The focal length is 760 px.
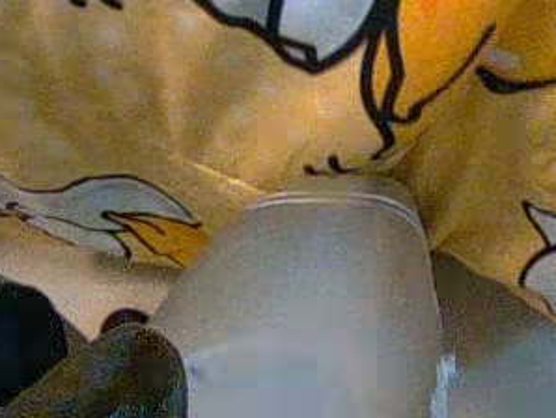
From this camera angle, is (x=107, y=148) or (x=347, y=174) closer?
(x=347, y=174)

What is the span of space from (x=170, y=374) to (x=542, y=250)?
37.3cm

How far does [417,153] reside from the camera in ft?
1.283

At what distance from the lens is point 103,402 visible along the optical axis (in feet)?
0.259

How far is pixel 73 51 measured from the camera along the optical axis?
0.347 m

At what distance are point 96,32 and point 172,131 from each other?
0.069 metres

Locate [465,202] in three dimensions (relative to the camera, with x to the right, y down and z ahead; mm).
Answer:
(104, -3, 416)

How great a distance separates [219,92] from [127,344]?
253 mm

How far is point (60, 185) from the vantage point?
1.636 ft

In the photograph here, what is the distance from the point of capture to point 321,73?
30.4 centimetres

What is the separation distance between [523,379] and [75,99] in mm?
479

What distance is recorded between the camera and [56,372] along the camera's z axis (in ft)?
0.285

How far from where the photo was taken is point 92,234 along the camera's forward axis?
1.890 ft

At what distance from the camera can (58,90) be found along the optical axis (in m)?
0.386

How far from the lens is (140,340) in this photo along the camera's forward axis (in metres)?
0.096

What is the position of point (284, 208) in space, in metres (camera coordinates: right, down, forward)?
(0.003, 0.000, 0.324)

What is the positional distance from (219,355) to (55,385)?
0.110 metres

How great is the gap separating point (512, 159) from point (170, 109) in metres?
0.165

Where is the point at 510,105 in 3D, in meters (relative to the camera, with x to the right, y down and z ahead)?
(0.101, -0.045, 0.325)
